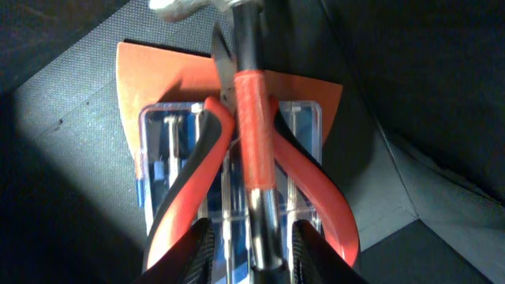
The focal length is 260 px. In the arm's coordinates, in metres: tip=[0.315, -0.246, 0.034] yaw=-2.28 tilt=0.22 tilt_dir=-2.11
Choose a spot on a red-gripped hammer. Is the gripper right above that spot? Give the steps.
Red-gripped hammer: pixel (254, 118)
Going straight down, the gripper lands at: (248, 220)
Gap right in the image ≈ -0.001 m
Gap up in the image ≈ 0.046 m
Image right, in the arm's axes = (cos(yaw), sin(yaw)) = (cos(-2.28), sin(-2.28)) = (-0.651, -0.759)
Image up, in the arm's axes = (-sin(yaw), cos(yaw)) = (0.759, -0.651)
Move = gap right × image right + gap up × image up = -0.001 × (-0.651, -0.759) + 0.046 × (0.759, -0.651) = (0.036, -0.029) m
New position = tip + move = (0.315, -0.246) + (0.036, -0.029) = (0.351, -0.275) m
Distance to move = √(0.036² + (-0.029)²) = 0.046 m
Lined up (within 0.02 m)? 0.046 ≥ 0.02, so no
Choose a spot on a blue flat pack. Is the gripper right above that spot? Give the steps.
Blue flat pack: pixel (154, 158)
Going straight down, the gripper lands at: (248, 220)
Gap right in the image ≈ -0.034 m
Gap up in the image ≈ 0.026 m
Image right, in the arm's axes = (cos(yaw), sin(yaw)) = (cos(-2.28), sin(-2.28)) = (-0.651, -0.759)
Image up, in the arm's axes = (-sin(yaw), cos(yaw)) = (0.759, -0.651)
Move = gap right × image right + gap up × image up = -0.034 × (-0.651, -0.759) + 0.026 × (0.759, -0.651) = (0.042, 0.009) m
New position = tip + move = (0.315, -0.246) + (0.042, 0.009) = (0.357, -0.237) m
Distance to move = √(0.042² + 0.009²) = 0.043 m
Lined up (within 0.02 m)? 0.043 ≥ 0.02, so no
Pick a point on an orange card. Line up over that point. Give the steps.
Orange card: pixel (151, 72)
Going straight down, the gripper lands at: (248, 220)
Gap right in the image ≈ -0.034 m
Gap up in the image ≈ 0.054 m
Image right, in the arm's axes = (cos(yaw), sin(yaw)) = (cos(-2.28), sin(-2.28)) = (-0.651, -0.759)
Image up, in the arm's axes = (-sin(yaw), cos(yaw)) = (0.759, -0.651)
Move = gap right × image right + gap up × image up = -0.034 × (-0.651, -0.759) + 0.054 × (0.759, -0.651) = (0.063, -0.009) m
New position = tip + move = (0.315, -0.246) + (0.063, -0.009) = (0.378, -0.255) m
Distance to move = √(0.063² + (-0.009)²) = 0.064 m
Lined up before moving (within 0.02 m)? 0.064 ≥ 0.02, so no
